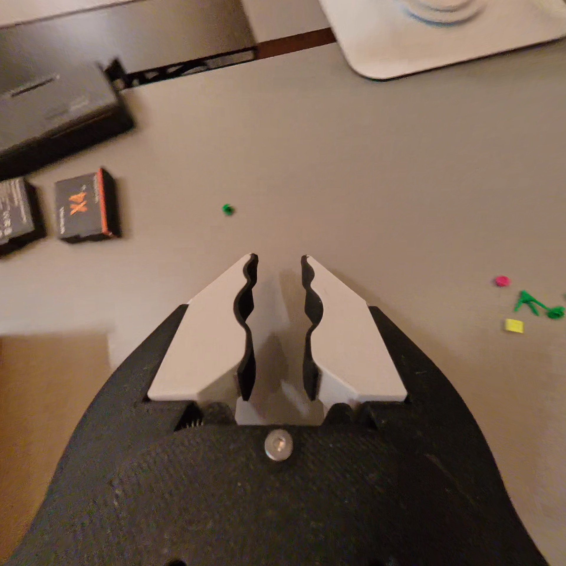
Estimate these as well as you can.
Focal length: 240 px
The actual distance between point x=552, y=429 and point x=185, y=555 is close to 8.8 in.
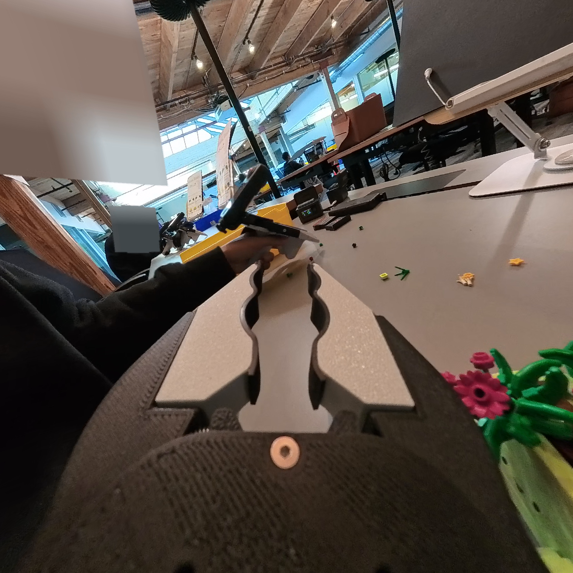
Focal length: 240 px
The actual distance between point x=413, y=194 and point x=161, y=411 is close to 24.4 in.
